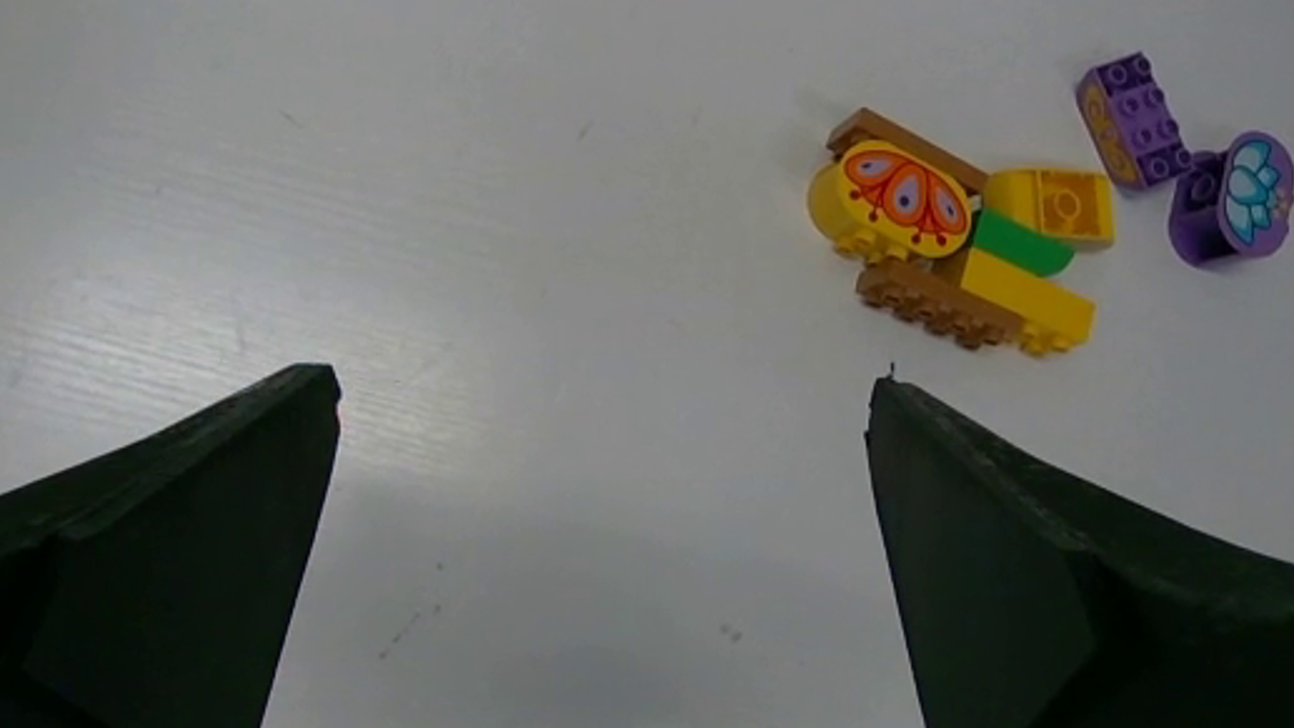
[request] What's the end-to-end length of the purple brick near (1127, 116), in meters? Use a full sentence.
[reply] End to end, the purple brick near (1127, 116) spans about 0.059 m.
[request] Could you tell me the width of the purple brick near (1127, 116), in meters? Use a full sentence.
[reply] From the image, the width of the purple brick near (1127, 116) is estimated at 0.036 m.
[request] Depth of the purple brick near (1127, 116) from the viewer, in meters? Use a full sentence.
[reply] The distance between the lens and the purple brick near (1127, 116) is 0.455 m.
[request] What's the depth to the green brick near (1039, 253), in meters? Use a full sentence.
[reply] From the lens, the green brick near (1039, 253) is about 0.418 m away.
